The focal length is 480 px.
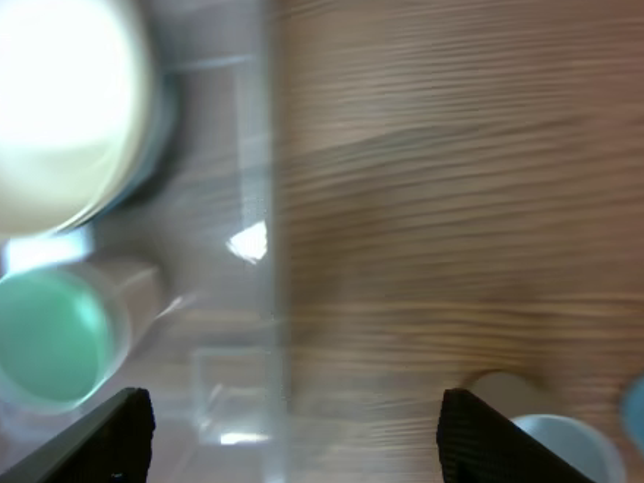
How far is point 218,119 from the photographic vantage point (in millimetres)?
328

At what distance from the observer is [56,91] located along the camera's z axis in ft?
0.933

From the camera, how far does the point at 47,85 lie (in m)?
0.281

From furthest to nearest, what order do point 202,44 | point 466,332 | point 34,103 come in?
point 466,332
point 202,44
point 34,103

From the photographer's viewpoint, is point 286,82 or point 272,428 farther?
point 272,428

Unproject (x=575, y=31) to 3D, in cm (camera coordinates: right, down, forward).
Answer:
(16.0, -13.3, 31.0)

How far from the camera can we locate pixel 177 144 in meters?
0.333

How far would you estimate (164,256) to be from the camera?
0.345m

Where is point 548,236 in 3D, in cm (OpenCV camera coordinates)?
(15.1, -0.3, 32.9)

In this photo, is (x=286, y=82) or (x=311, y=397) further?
(x=311, y=397)

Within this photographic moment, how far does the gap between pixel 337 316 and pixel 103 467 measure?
0.913 feet

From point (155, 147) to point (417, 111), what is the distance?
184 millimetres

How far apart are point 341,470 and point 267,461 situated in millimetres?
58

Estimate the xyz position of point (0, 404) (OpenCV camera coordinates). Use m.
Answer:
(-0.266, 0.136, 0.372)

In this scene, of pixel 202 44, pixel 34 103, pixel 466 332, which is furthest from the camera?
pixel 466 332

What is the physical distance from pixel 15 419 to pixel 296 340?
0.248 m

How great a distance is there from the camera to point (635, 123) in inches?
12.44

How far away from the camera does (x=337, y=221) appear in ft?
1.102

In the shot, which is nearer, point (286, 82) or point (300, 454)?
point (286, 82)

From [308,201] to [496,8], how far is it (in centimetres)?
17.3

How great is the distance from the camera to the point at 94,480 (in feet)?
0.227

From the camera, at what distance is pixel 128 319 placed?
288 mm

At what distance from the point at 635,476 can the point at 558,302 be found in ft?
0.455
